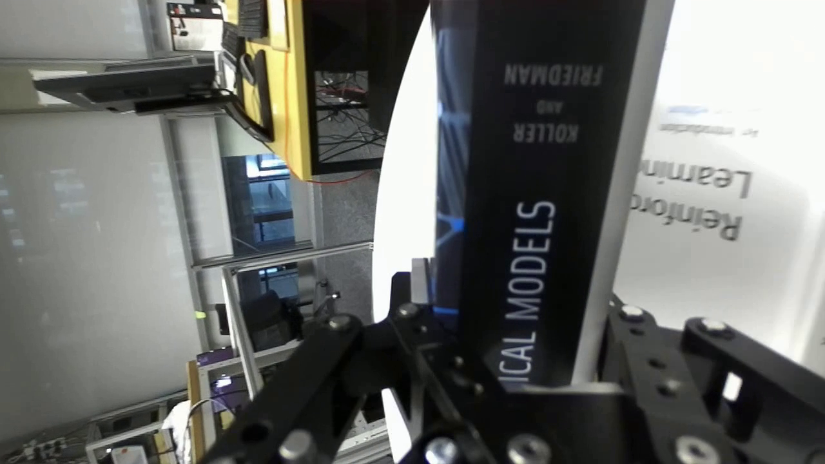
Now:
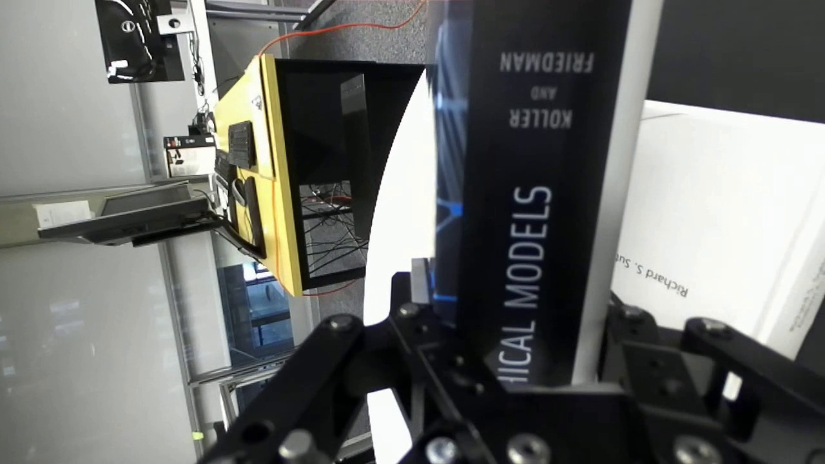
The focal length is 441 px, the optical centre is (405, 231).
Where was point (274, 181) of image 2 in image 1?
[288, 52]
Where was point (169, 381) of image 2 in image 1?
[173, 265]
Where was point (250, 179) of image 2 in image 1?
[260, 53]
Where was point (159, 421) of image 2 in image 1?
[164, 301]
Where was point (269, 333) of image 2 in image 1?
[270, 231]
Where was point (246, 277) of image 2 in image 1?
[249, 174]
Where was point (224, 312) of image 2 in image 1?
[228, 204]
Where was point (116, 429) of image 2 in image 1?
[123, 304]
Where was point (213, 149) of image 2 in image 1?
[220, 22]
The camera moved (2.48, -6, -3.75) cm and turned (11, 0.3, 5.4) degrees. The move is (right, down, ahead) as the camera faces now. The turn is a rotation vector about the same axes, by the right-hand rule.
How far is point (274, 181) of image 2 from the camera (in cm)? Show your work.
In image 1: (288, 52)
Lens distortion: small
With the camera's turn undone = (288, 52) rotated by (-11, -0.3, -5.4) degrees = (280, 155)
Parallax in y = 155 - 181 = -26 px
Pixels from centre = 155 - 231 = -76 px
Depth = (focal length × move down - pixels from centre × move ahead) / parallax = (441 × (-6) - (-76) × (-3.75)) / (-26) = (-2646 - 285) / (-26) = -2931 / (-26) = 112.7 cm
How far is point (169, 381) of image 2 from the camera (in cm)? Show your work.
In image 1: (173, 265)
Lens distortion: small
With the camera's turn undone = (173, 265) rotated by (-11, -0.3, -5.4) degrees = (169, 376)
Parallax in y = 376 - 381 = -5 px, too small to triangulate
Depth ≈ 347.2 cm
